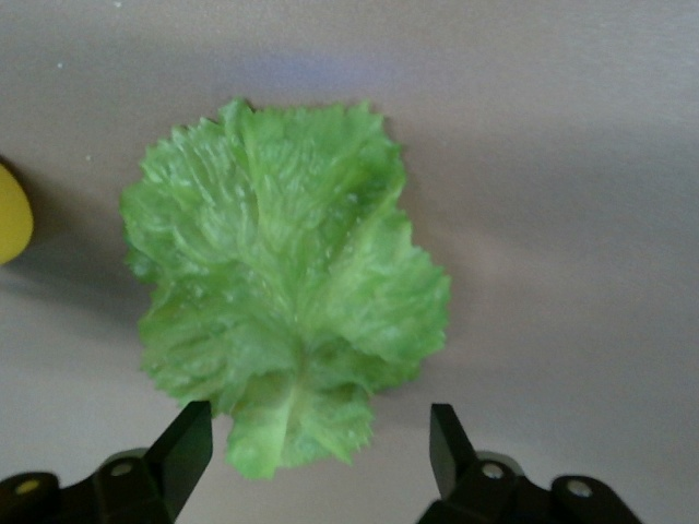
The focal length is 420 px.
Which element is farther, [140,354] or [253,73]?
[140,354]

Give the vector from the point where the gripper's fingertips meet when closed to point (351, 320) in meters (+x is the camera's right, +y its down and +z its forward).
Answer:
(0.010, -0.040, -0.018)

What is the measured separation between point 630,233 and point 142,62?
0.169m

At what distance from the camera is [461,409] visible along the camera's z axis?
0.181 meters

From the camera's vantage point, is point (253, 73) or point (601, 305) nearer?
point (253, 73)

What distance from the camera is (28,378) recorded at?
0.201 meters

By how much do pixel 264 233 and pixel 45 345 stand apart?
0.131 meters

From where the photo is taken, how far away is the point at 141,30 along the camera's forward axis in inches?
5.09

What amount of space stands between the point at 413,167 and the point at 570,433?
13.6 cm

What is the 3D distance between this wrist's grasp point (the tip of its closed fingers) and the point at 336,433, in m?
0.020

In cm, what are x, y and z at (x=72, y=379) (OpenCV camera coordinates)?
(-13.2, 5.5, 19.8)

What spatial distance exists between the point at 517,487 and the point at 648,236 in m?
0.095

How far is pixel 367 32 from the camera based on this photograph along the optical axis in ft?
0.405

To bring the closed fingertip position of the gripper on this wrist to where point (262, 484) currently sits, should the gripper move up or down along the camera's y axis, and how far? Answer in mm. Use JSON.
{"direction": "down", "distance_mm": 54}

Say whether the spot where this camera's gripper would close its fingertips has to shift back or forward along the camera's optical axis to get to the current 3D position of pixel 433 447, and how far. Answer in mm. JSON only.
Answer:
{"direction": "back", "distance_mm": 19}

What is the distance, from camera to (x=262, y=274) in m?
0.145

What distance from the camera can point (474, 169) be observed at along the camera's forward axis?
13.7 cm

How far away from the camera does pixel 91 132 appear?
14.5 cm

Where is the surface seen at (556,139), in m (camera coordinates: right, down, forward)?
(0.064, -0.039, 0.131)

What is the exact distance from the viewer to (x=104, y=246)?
16.4cm

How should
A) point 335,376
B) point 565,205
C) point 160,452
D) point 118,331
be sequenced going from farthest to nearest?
point 118,331, point 335,376, point 565,205, point 160,452

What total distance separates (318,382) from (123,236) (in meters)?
0.093

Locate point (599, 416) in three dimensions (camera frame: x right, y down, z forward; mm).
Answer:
(103, 64, 176)

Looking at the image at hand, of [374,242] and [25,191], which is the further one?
[25,191]

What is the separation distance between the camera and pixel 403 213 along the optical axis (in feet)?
0.431

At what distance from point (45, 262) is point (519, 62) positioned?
190 millimetres

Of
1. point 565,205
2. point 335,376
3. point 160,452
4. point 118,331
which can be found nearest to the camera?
point 160,452
